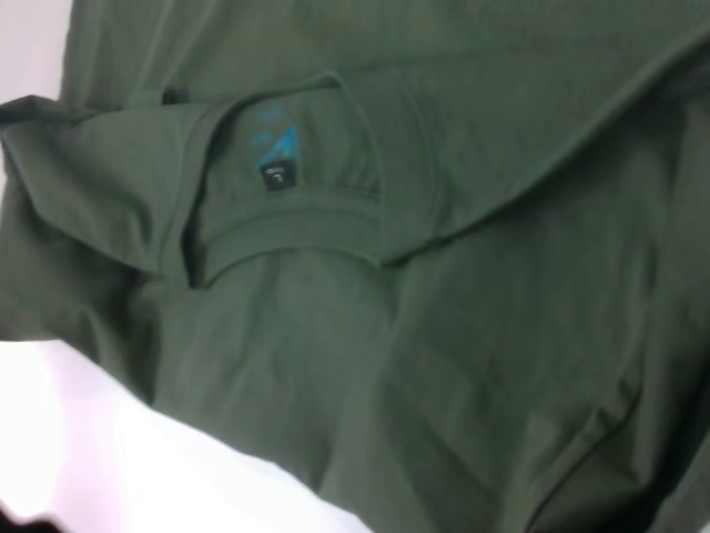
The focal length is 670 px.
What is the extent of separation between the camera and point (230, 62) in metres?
0.385

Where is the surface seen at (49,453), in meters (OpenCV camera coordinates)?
(-0.205, 0.122, 0.447)

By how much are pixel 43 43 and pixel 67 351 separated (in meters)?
0.264

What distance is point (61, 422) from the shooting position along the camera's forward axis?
1.453ft

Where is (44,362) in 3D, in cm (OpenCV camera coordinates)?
(-21.8, 6.5, 46.8)

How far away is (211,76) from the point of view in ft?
1.287

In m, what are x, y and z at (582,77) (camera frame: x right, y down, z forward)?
(0.083, -0.072, 0.254)

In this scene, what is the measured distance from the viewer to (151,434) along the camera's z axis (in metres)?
0.382

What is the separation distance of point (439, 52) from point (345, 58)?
5.4cm

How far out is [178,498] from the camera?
358 millimetres

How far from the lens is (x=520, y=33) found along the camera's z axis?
27.3 cm

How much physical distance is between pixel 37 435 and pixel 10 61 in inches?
13.02

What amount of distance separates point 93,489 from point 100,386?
2.38 inches

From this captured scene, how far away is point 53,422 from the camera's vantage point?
0.449 meters

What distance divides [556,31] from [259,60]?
0.169 m

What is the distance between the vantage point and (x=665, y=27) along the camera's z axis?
0.239m

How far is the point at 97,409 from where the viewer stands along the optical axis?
1.373ft

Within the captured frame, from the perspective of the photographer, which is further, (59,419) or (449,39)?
(59,419)

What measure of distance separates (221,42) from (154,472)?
0.805 feet

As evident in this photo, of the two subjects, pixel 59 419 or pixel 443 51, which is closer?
pixel 443 51
